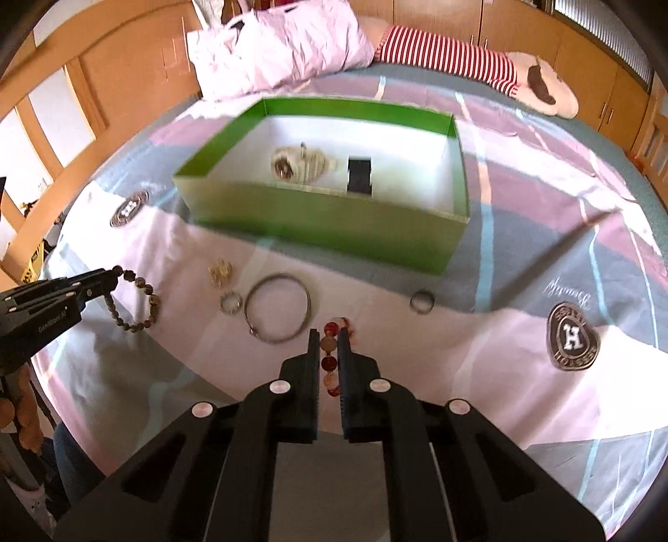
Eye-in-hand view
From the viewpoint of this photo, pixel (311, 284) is 0.220 m away.
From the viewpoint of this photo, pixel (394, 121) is 0.292 m away.
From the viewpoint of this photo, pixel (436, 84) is 0.534 m away.
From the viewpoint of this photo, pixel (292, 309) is 0.209 m away.
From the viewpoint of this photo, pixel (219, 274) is 0.226 m away.
